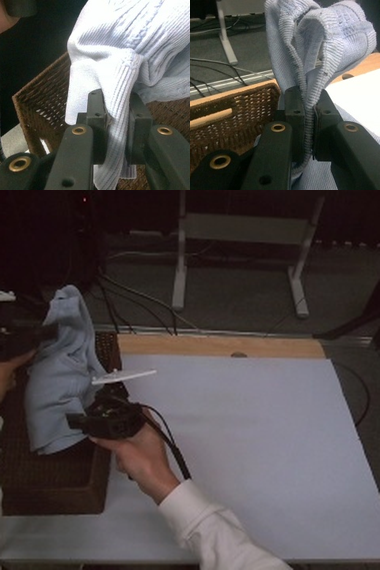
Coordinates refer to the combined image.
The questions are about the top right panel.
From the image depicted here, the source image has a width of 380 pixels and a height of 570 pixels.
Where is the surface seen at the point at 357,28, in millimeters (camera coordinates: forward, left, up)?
(97, -42, 38)

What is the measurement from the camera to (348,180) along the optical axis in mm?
60

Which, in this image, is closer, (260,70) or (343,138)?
(343,138)

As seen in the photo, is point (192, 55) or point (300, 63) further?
point (192, 55)

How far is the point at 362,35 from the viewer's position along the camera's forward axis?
0.10m

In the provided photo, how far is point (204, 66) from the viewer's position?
1.42 metres

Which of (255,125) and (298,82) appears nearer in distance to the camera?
(298,82)

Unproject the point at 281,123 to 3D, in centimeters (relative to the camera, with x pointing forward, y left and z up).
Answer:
(7.6, 0.2, -1.3)

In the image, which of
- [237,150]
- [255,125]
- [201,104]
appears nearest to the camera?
[201,104]

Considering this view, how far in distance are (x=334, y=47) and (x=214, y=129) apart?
30.5 centimetres

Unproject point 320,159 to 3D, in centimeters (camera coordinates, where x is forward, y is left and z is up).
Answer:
(8.6, -1.8, -3.2)

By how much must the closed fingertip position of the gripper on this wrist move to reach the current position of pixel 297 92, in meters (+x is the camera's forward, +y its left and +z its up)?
(-0.011, 0.005, 0.004)

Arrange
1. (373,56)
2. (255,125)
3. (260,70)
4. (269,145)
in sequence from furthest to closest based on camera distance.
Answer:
(260,70)
(373,56)
(255,125)
(269,145)

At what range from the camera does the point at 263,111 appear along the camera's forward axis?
1.208 feet

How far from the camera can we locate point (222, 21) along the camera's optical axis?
59.73 inches

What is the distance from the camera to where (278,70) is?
0.12 m

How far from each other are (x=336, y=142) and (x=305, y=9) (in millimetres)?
75

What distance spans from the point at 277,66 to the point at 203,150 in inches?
11.93

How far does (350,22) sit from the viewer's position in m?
0.10

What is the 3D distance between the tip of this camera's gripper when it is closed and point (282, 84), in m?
0.02

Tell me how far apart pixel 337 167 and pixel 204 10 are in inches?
87.31

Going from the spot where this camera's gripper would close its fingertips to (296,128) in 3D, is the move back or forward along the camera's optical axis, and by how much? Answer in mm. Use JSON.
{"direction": "back", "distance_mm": 31}

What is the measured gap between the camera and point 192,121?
1.191ft

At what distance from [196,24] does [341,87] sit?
186.9 cm

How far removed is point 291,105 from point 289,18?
4.8cm

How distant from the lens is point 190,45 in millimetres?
1586

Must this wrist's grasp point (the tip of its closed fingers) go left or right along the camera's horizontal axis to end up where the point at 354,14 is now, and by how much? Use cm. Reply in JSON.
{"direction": "right", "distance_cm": 2.8}
